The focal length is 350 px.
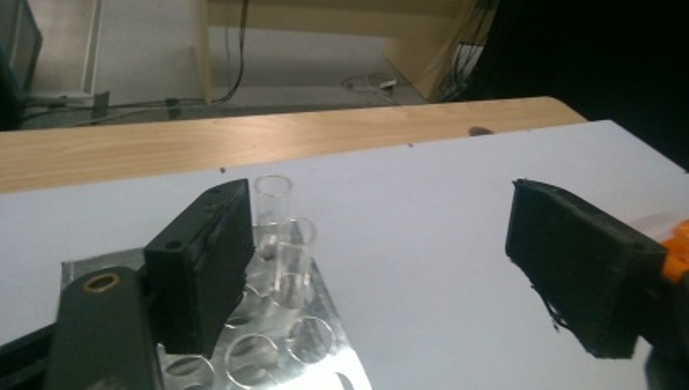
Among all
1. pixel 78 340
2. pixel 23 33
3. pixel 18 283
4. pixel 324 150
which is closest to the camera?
pixel 78 340

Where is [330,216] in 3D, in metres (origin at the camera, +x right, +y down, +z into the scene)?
(-0.011, 0.018, 0.292)

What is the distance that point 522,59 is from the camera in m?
1.31

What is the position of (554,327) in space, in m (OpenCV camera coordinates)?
(0.157, 0.099, 0.262)

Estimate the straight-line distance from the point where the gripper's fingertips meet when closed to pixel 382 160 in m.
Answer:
0.26

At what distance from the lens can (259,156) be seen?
13.94 inches

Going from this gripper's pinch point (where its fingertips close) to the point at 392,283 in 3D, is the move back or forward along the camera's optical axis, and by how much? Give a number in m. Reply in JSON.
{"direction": "forward", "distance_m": 0.147}

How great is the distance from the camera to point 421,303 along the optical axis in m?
0.25

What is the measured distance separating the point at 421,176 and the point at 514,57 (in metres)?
1.23

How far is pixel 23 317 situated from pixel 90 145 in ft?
0.58

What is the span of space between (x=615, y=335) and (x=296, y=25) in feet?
5.09

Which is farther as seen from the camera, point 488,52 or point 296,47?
point 296,47

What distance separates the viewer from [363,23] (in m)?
1.53

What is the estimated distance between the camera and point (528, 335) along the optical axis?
0.828 feet

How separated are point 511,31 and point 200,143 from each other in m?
1.31

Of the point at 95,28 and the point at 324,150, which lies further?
the point at 95,28

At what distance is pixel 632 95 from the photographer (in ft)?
3.43

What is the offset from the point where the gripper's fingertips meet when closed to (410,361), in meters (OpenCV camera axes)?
(0.032, 0.102, 0.108)

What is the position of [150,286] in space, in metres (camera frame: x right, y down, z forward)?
(-0.036, 0.017, 0.065)

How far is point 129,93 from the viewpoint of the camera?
1455 mm

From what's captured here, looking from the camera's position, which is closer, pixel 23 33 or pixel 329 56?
pixel 23 33

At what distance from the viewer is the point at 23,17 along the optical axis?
1.32 metres

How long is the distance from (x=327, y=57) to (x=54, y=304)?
6.717 ft

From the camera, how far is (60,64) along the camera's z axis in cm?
149.7

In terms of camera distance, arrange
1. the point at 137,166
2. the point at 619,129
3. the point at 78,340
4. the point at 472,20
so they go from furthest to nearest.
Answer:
the point at 472,20
the point at 619,129
the point at 137,166
the point at 78,340

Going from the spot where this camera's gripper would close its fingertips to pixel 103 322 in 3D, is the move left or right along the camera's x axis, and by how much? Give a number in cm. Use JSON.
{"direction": "left", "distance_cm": 4.6}

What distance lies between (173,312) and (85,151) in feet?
1.07
